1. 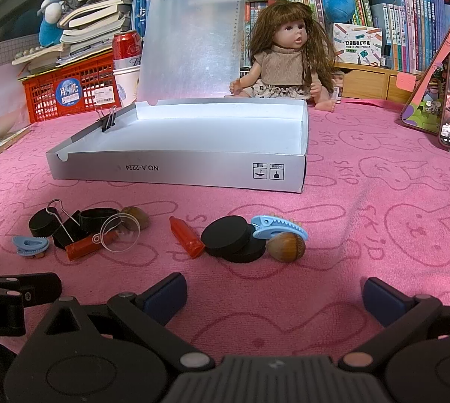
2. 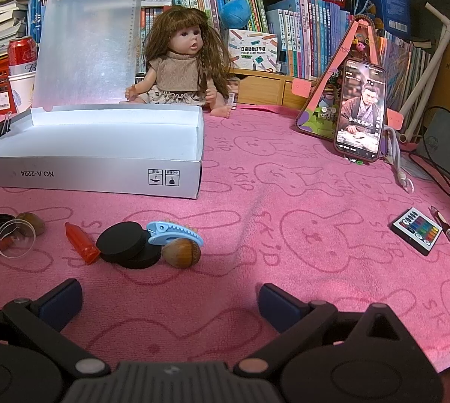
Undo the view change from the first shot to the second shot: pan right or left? left
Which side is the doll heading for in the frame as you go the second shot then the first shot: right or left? right
